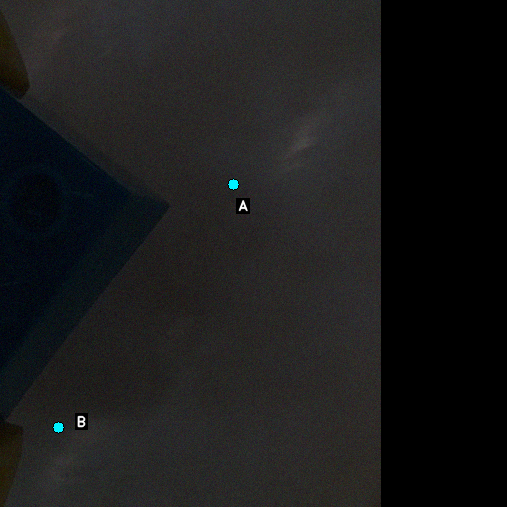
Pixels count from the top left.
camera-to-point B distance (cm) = 11.8
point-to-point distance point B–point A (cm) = 6.4
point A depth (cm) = 11.4
